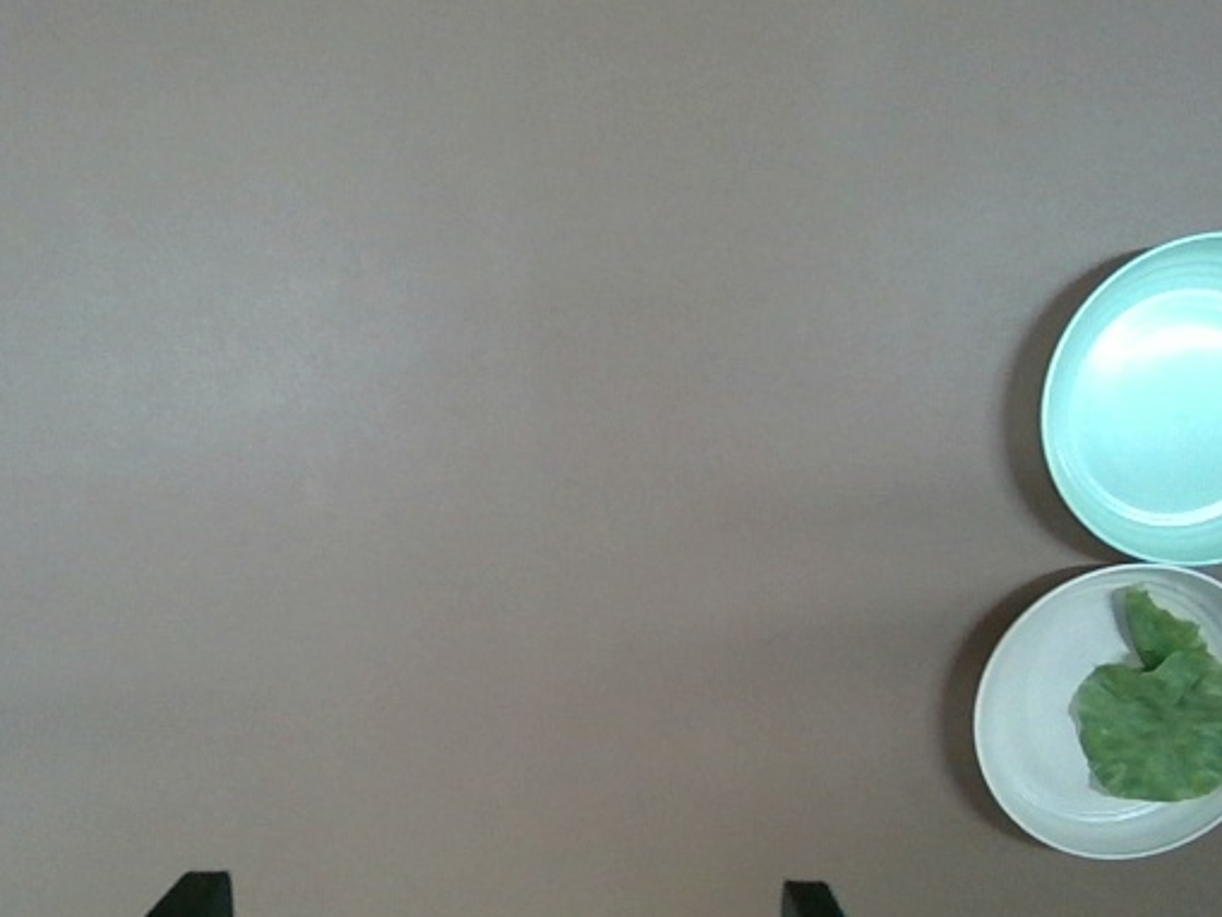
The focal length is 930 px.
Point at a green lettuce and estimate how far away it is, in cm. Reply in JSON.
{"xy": [1160, 726], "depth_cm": 60.4}
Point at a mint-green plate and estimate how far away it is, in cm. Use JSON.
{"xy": [1187, 385], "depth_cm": 57.2}
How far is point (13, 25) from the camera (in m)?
0.55
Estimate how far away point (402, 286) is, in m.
0.57
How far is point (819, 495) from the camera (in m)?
0.59
